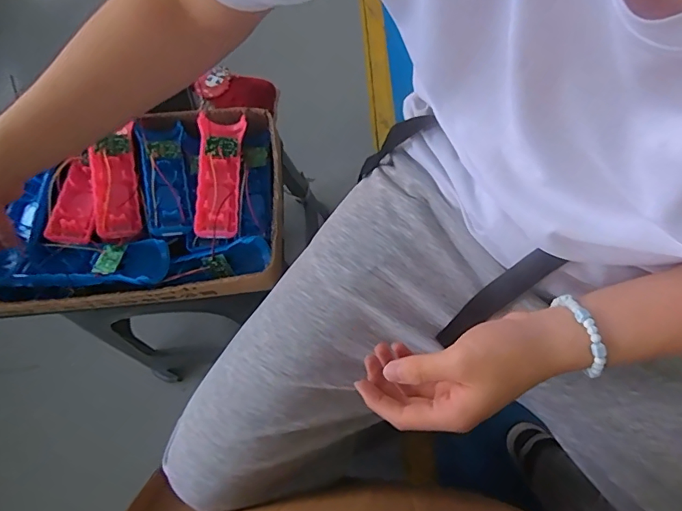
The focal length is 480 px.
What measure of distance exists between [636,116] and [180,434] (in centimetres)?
44.4

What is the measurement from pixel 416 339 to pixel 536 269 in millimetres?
126

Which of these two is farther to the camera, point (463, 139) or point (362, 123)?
point (362, 123)

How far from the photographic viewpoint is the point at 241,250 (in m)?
0.535

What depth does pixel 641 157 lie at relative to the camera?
0.251 meters

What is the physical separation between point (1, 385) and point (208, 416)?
3.207 ft

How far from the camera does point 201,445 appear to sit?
17.42 inches

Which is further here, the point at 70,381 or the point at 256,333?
the point at 70,381

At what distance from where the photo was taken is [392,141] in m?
0.442

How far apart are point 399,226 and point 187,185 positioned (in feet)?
0.843

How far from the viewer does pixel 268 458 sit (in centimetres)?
43.8

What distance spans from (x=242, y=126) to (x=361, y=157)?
0.703 meters

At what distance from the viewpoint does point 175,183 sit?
21.80 inches

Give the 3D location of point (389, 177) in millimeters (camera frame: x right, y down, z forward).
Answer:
(49, -76, 463)

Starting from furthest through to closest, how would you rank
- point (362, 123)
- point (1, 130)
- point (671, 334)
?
point (362, 123)
point (1, 130)
point (671, 334)

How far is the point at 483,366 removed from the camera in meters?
0.304

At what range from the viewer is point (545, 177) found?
0.325m

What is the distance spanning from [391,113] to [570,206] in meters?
0.957

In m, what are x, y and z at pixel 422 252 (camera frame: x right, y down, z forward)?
(0.076, -0.003, 0.438)

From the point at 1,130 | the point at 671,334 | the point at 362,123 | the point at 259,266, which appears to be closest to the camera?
the point at 671,334

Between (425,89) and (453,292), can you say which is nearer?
(425,89)

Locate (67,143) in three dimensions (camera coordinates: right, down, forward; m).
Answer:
(-0.226, -0.094, 0.422)

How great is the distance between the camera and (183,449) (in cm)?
45.0
